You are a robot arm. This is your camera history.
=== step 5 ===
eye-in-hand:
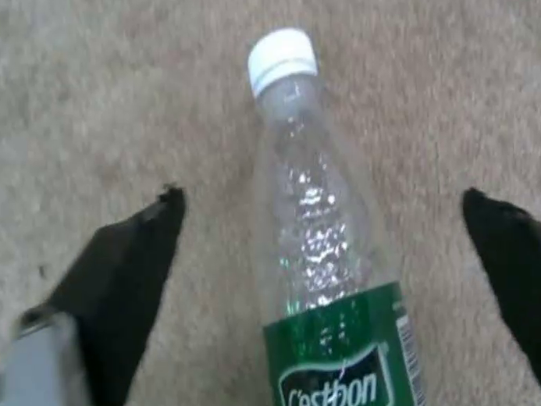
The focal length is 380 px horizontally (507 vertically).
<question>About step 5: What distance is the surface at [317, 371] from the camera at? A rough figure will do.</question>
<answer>Its depth is about 131 mm.</answer>
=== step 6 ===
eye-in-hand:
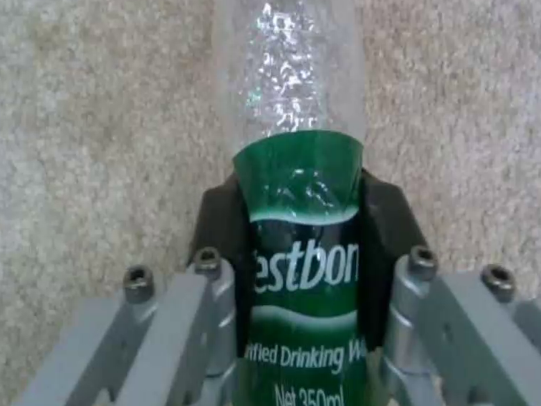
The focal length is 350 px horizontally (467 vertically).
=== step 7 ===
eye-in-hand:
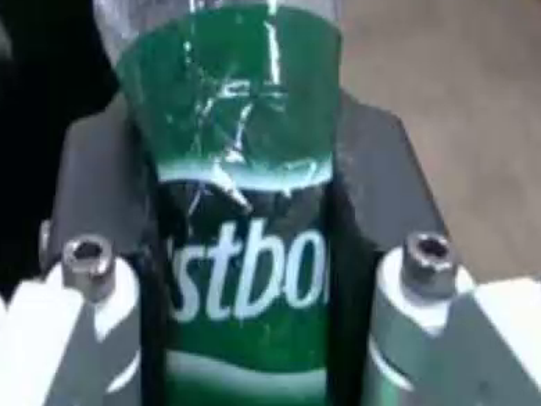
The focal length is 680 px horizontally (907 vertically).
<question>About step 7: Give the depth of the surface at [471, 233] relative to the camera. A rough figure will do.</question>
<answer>The depth is 896 mm.</answer>
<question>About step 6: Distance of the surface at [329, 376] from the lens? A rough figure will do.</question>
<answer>Close to 98 mm.</answer>
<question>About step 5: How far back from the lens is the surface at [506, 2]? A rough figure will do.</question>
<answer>214 mm from the camera.</answer>
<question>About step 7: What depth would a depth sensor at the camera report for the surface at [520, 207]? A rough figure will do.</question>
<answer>I'd say 942 mm.</answer>
